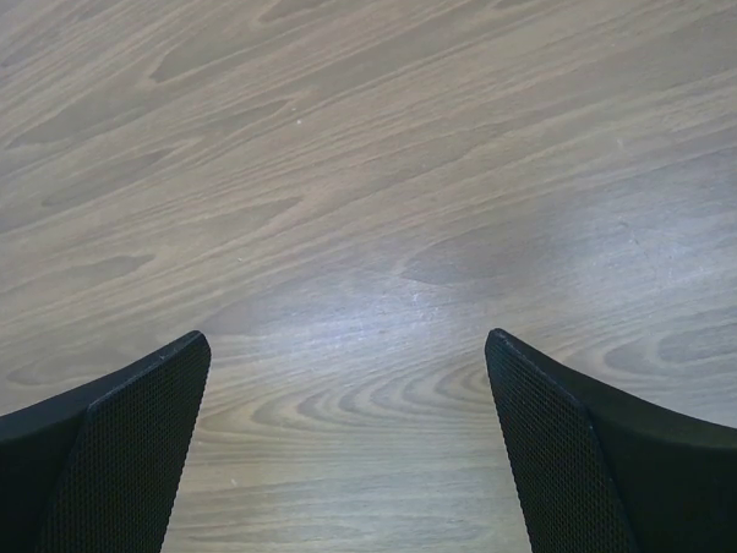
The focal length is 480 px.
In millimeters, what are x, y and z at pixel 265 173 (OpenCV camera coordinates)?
(-72, -72, 332)

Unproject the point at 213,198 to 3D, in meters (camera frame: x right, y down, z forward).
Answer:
(-0.113, -0.057, 0.348)

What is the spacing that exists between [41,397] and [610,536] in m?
0.453

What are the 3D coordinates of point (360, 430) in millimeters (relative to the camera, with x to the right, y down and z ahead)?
(-5, 91, 283)

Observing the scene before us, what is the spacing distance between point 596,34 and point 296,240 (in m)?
0.209

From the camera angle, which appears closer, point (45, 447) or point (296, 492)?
point (45, 447)

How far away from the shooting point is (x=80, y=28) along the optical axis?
0.433 m

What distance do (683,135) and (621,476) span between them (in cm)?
22.5

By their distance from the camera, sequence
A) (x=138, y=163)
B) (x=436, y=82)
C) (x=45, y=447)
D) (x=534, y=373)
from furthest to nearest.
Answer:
(x=138, y=163) → (x=436, y=82) → (x=534, y=373) → (x=45, y=447)

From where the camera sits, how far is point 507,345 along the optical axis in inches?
5.12

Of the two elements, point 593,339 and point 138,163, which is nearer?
point 593,339

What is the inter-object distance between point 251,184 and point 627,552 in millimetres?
309

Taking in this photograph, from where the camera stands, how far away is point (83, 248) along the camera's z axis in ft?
1.300

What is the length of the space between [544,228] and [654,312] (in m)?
0.067

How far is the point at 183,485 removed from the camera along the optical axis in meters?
0.329

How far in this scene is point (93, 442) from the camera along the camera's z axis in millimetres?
87

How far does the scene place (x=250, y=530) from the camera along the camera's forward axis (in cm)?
30.4

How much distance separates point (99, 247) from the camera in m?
0.389

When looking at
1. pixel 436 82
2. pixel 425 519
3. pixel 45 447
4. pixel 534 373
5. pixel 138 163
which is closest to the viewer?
pixel 45 447

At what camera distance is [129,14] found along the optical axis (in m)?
0.410

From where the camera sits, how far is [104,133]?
40.3cm

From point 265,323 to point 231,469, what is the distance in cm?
9.9

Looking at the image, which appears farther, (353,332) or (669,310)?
(353,332)
